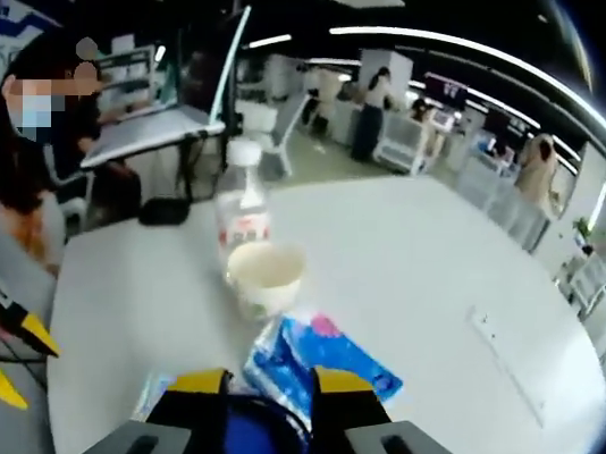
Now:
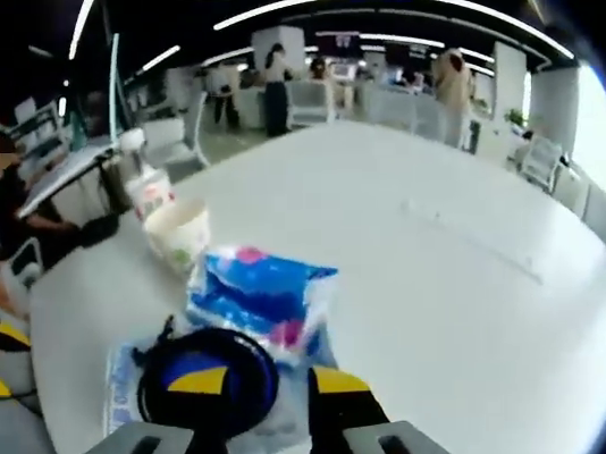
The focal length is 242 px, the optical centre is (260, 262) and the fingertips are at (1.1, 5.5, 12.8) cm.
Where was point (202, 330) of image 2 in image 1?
[256, 397]
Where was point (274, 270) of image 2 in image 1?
[343, 354]
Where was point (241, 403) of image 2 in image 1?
out of view
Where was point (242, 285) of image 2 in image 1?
[309, 362]
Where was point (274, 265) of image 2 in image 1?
[344, 347]
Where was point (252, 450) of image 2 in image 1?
out of view
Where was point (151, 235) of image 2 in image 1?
[232, 275]
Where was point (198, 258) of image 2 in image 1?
[274, 317]
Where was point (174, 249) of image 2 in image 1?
[253, 302]
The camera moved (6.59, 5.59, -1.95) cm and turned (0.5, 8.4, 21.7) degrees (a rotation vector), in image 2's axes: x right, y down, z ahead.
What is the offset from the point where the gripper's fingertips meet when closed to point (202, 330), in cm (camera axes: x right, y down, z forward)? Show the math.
Match in image 1: (256, 397)
Lens distortion: too large to triangulate
Depth by eye ≈ 20.4 cm
Right of the camera ≈ -5.1 cm
Down from the camera ≈ 6.1 cm
From the fingertips = (right, down, depth) - fingertips = (-5.1, 6.1, 20.4) - (1.1, 5.5, 12.8) = (-6.2, 0.6, 7.6) cm
If I closed now, would that point be between the fingertips? no
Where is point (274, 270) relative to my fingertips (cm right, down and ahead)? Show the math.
Match in image 1: (343, 354)
Lens distortion: too large to triangulate
Depth by eye ≈ 24.7 cm
Right of the camera = (x - centre x) * depth / focal length = (274 - 260) * 24.7 / 242 = 1.4 cm
Down from the camera = (y - centre y) * depth / focal length = (270 - 262) * 24.7 / 242 = 0.8 cm
From the fingertips = (right, down, depth) - fingertips = (1.4, 0.8, 24.7) - (1.1, 5.5, 12.8) = (0.3, -4.7, 11.9) cm
If I closed now, would that point be between the fingertips? no
